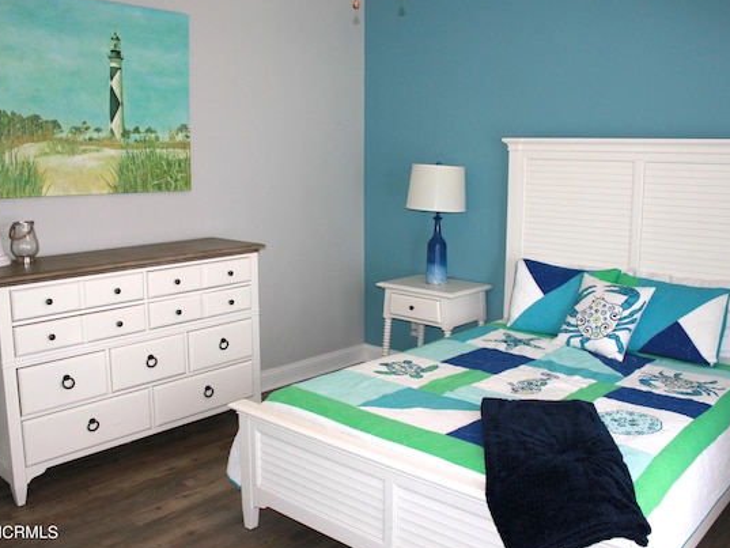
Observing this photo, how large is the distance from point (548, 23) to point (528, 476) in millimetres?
2637

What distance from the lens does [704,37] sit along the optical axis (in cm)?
338

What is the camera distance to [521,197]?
160 inches

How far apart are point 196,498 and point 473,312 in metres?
1.89

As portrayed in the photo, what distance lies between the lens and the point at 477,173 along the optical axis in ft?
14.1

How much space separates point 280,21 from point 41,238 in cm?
184

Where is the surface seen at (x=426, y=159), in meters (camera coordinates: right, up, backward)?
(0.37, 0.70, -4.54)

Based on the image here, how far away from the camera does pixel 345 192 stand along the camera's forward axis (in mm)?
4798

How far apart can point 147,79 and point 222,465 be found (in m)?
1.89

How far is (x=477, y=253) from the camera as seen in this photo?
439 cm

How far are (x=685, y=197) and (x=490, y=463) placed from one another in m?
1.95

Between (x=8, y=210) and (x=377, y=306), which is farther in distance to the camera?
(x=377, y=306)

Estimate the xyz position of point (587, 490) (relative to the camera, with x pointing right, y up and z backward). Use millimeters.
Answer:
(605, -587, -2027)

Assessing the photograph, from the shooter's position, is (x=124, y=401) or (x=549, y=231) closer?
(x=124, y=401)

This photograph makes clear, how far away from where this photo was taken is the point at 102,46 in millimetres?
3475

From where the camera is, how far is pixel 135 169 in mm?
3680

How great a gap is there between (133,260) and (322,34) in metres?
2.00

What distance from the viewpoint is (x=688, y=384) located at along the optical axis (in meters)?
2.90

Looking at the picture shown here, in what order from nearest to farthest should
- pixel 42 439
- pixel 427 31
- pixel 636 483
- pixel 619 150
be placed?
pixel 636 483 < pixel 42 439 < pixel 619 150 < pixel 427 31

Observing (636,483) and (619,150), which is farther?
(619,150)

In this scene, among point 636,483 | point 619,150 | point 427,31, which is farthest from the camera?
point 427,31

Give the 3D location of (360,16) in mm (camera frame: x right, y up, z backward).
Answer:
(-26, 1625, -4711)

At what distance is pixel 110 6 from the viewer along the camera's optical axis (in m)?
3.47
